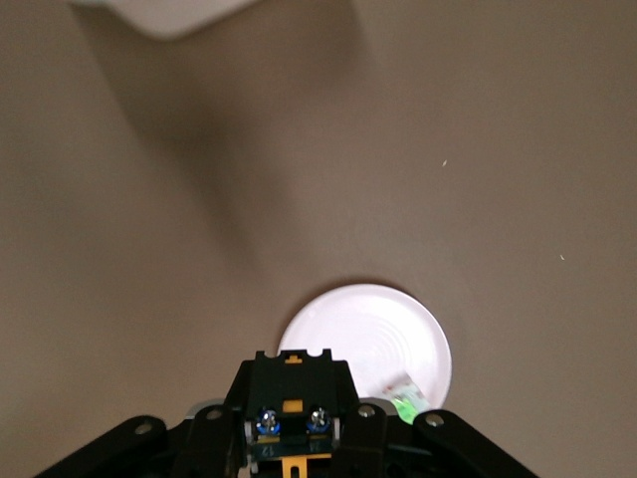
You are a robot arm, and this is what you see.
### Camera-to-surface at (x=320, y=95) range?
Roughly 384 mm.

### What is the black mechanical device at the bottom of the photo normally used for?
Gripping and picking up objects

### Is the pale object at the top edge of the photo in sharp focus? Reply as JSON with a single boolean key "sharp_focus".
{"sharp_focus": false}

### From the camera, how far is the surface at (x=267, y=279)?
Roughly 404 mm.

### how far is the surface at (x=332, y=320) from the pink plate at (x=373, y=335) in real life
Roughly 47 mm.

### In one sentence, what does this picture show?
A black gripper reaches in from the bottom edge over a plain brownish surface, with a round, pale pinkish-white dish holding a small clear and green item behind it.

